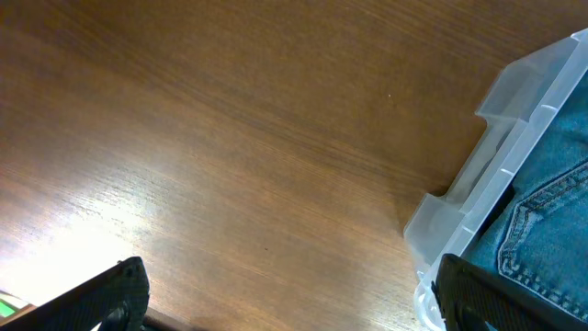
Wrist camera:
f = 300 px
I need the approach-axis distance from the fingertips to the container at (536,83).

170 mm more.

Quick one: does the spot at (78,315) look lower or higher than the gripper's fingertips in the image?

In the image, the spot at (78,315) appears lower than the gripper's fingertips.

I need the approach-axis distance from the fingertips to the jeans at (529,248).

112 mm more.

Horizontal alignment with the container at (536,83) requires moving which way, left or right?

That's right.

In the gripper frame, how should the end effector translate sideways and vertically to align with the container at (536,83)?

Go 192 mm to the right and 28 mm up.

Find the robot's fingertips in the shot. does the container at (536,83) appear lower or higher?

The container at (536,83) is higher in the shot.

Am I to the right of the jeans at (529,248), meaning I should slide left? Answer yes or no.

No.

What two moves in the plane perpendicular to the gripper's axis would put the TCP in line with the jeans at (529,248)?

To line the gripper up with the jeans at (529,248) in its own frame, it should move 187 mm to the right and 90 mm down.

